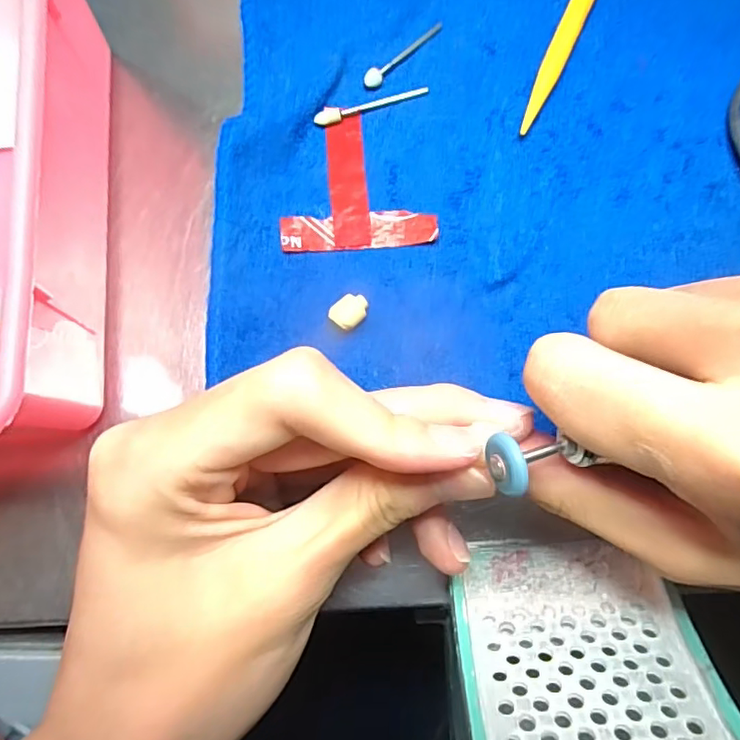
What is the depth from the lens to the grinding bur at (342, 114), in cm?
22.3
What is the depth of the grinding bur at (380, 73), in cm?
22.7
